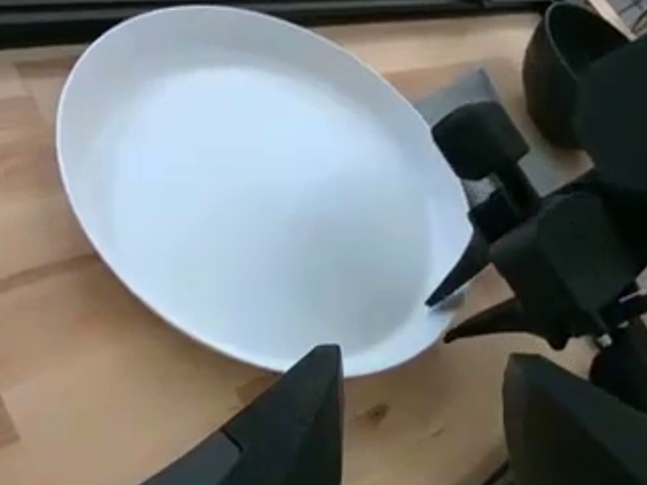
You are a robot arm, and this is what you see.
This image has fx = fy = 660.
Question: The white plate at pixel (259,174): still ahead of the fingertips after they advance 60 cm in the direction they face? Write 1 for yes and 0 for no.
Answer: 0

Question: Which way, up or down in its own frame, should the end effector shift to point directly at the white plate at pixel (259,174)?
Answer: down

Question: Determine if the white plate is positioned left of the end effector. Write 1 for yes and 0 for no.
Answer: 1

